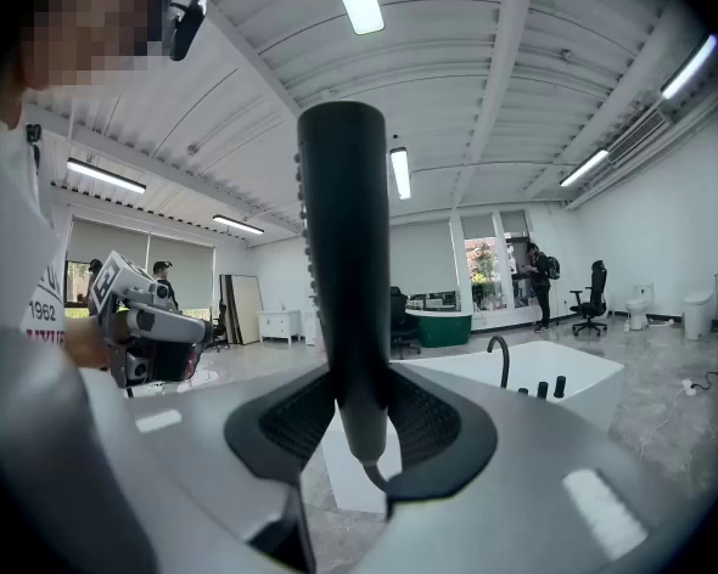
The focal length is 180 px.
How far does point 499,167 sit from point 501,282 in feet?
7.168

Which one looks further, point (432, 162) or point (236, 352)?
point (236, 352)

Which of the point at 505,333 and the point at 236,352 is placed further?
the point at 236,352

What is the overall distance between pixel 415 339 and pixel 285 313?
9.214 ft

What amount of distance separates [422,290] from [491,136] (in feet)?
9.419

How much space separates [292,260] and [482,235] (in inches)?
171.49

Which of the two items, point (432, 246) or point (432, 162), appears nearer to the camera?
point (432, 162)

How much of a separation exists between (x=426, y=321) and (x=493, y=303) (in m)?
1.653

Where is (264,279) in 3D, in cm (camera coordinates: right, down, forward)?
(-254.1, -19.3, 461.1)

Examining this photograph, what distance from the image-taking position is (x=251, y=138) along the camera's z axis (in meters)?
1.410

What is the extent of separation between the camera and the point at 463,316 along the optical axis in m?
2.748

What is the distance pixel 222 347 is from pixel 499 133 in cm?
619.4

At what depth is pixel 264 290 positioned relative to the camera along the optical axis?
4607mm

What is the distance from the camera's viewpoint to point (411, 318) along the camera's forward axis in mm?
2949

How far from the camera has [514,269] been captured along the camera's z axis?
9.972ft

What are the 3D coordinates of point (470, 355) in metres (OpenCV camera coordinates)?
(0.790, 0.501, 1.146)

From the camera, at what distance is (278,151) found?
66.84 inches

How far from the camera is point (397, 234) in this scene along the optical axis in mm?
3771

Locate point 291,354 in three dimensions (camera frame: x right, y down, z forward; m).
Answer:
(-1.277, 1.287, 3.265)

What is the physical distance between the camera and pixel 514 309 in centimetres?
293.6

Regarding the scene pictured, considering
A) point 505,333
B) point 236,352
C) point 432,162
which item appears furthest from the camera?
point 236,352

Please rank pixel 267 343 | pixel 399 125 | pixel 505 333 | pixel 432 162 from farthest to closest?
pixel 267 343 > pixel 505 333 > pixel 432 162 > pixel 399 125

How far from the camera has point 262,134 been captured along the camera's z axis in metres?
1.398
